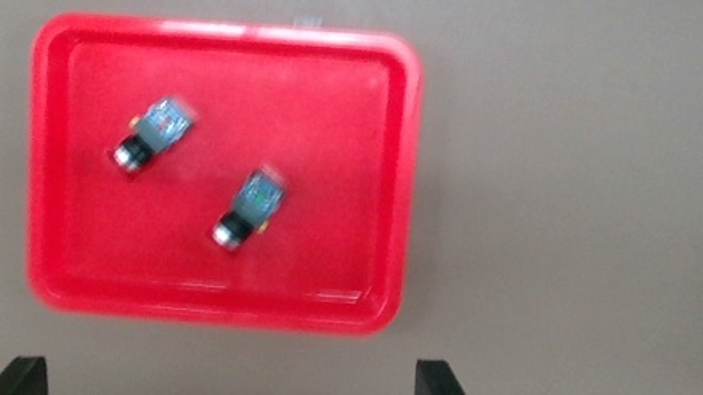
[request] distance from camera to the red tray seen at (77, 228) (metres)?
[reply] That's 0.586 m.
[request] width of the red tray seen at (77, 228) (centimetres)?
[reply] The red tray seen at (77, 228): about 33.7 cm.
